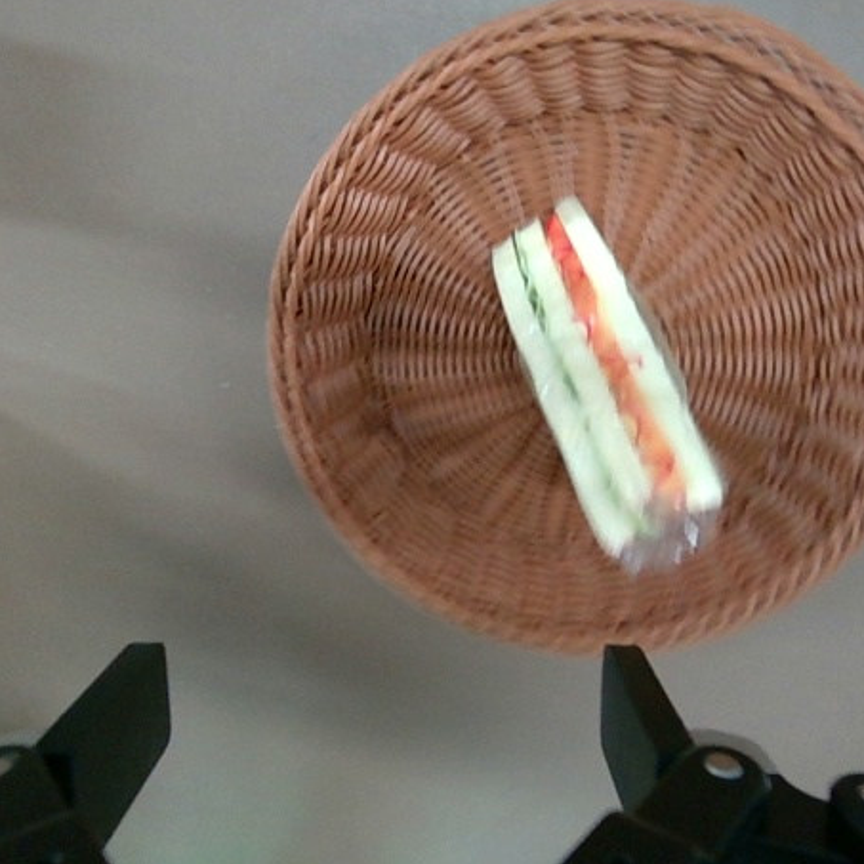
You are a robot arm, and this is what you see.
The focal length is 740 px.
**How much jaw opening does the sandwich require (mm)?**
Approx. 53 mm.

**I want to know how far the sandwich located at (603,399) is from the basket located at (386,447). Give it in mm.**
Approx. 147 mm.

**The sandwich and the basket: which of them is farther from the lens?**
The basket.

